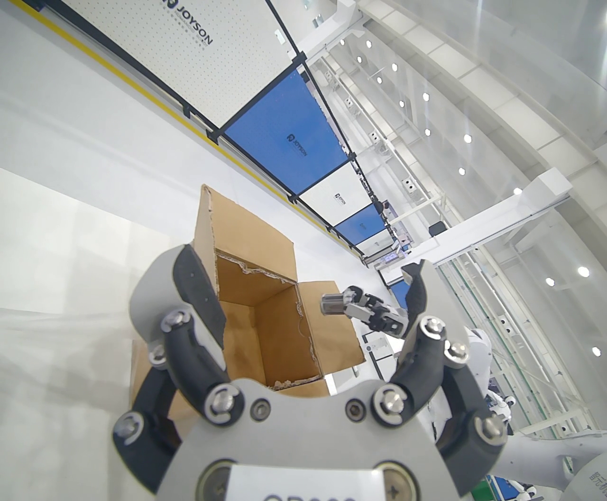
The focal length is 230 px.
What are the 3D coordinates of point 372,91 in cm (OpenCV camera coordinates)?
(207.9, -504.0, 695.8)

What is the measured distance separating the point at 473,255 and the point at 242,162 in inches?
262.27

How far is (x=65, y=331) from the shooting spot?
0.979ft

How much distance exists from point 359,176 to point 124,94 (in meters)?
2.80

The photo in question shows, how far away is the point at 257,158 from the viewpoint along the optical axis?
8.478 feet

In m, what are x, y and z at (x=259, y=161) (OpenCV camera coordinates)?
(-0.548, -1.047, 2.623)

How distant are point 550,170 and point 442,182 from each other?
2.75 m

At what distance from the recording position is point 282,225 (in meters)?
2.67

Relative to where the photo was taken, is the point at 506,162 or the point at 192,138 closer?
the point at 192,138

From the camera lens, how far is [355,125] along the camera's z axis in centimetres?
667.6

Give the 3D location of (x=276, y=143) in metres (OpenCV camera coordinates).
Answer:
(-0.334, -1.197, 2.504)

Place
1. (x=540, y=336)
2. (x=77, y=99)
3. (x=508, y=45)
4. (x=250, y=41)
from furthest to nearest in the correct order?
1. (x=540, y=336)
2. (x=508, y=45)
3. (x=250, y=41)
4. (x=77, y=99)

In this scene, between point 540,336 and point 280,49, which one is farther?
point 540,336

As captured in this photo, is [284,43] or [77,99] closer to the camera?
[77,99]

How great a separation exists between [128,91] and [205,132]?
0.71 metres

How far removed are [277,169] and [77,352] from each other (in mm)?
2749

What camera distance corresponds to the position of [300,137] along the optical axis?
2.53 m

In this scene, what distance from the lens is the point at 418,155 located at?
22.208 ft

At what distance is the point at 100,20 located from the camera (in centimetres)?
127.1

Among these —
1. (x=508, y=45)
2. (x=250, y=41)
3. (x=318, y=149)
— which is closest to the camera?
(x=250, y=41)

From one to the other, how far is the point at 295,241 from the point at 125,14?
2304 mm

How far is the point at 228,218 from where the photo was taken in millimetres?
450

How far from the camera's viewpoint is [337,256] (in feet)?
13.23
